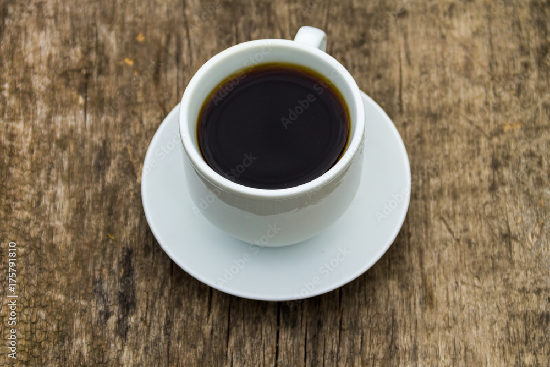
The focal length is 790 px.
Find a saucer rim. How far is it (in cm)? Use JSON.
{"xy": [277, 297], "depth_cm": 39.8}
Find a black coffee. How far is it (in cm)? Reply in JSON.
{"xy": [273, 126], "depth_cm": 39.5}
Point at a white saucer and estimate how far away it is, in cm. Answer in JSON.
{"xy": [289, 261], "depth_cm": 41.4}
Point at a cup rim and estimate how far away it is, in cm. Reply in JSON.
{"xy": [269, 192], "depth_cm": 36.1}
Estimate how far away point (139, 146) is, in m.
0.47
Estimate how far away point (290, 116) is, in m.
0.40
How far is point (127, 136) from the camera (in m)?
0.48
